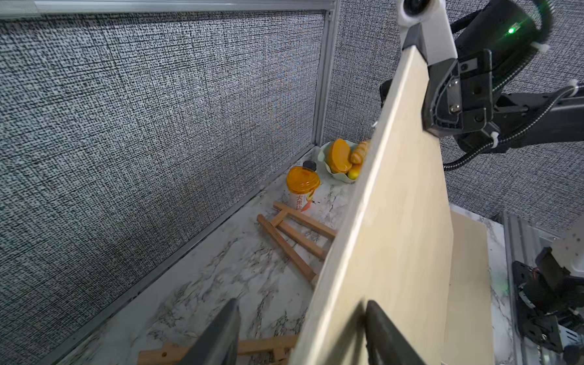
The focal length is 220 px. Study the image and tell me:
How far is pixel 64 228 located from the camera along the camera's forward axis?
0.372m

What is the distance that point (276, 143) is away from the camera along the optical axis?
2.579 ft

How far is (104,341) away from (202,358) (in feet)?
1.672

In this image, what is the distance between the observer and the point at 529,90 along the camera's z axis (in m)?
0.550

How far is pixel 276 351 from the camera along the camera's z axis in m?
0.384

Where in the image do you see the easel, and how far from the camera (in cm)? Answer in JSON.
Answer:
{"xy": [295, 233], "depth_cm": 58.4}

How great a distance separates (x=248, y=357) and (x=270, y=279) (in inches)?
5.64

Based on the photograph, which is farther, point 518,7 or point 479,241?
point 479,241

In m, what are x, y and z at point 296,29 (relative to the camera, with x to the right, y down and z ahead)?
(0.016, -0.418, 0.646)

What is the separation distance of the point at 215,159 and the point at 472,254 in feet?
2.393

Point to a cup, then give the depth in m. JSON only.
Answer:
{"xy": [301, 187], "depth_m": 0.587}

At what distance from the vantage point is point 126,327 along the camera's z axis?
0.419 metres

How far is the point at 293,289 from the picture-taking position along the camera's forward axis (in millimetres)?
487

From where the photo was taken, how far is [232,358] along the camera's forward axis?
8.5 cm

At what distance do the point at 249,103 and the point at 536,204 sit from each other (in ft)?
3.006

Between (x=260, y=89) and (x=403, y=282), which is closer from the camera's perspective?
(x=403, y=282)

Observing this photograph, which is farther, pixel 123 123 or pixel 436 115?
pixel 123 123

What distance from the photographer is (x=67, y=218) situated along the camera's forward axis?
14.59 inches

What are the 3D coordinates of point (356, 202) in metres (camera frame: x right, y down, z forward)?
(0.029, 0.008, 0.096)
